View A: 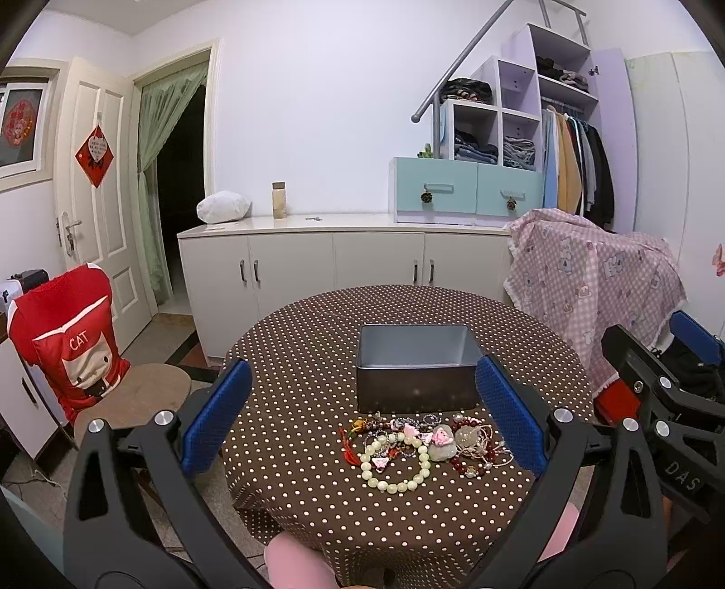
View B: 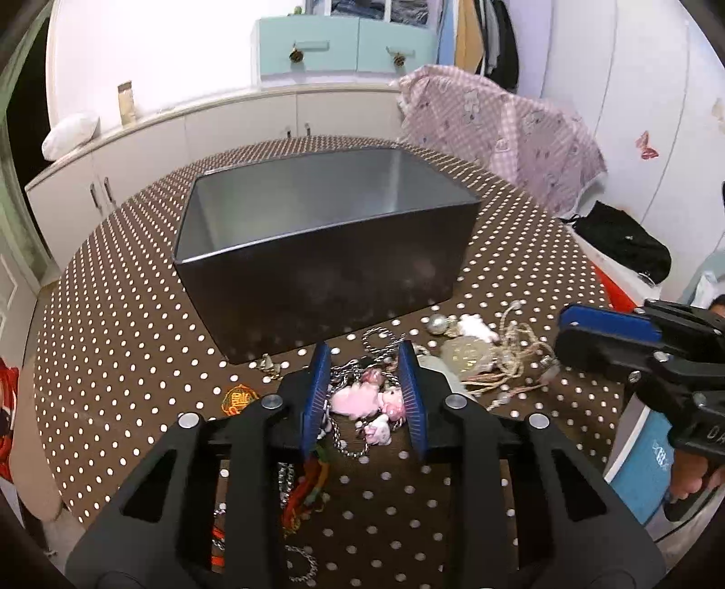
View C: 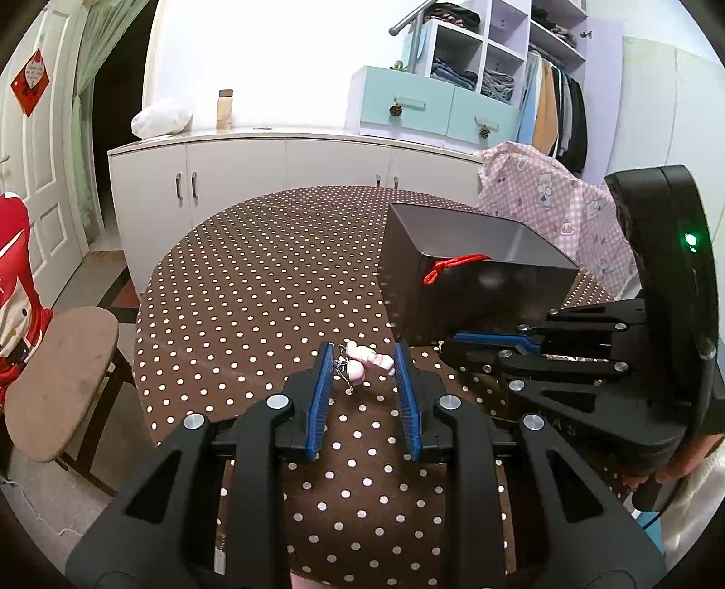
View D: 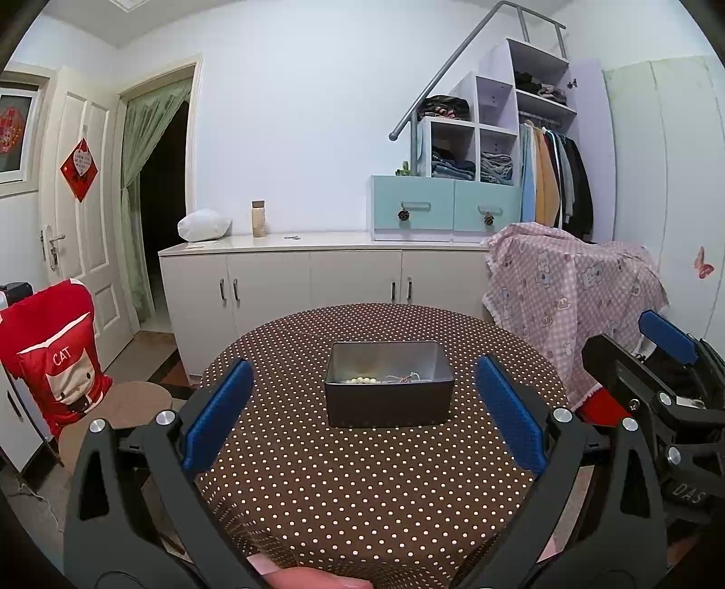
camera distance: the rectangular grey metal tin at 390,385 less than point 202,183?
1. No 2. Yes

2

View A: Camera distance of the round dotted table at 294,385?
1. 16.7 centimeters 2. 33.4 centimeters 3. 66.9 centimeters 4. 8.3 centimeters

2

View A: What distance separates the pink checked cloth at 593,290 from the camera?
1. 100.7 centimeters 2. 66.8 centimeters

2

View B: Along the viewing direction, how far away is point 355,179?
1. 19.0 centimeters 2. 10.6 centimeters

1

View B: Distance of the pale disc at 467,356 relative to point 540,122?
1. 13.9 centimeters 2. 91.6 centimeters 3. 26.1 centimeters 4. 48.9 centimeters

2

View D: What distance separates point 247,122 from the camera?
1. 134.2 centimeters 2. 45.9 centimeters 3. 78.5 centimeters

1

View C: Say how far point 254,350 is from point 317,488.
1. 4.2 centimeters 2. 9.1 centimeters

2

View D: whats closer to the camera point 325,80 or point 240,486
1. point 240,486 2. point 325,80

1

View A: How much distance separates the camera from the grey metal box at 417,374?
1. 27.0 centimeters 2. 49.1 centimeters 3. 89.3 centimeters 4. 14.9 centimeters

1

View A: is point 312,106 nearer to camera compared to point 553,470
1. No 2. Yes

1

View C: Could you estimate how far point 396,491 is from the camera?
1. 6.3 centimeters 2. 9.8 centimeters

2

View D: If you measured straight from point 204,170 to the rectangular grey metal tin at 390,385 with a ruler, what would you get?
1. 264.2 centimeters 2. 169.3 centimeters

2

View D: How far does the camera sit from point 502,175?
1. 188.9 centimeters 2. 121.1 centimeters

2

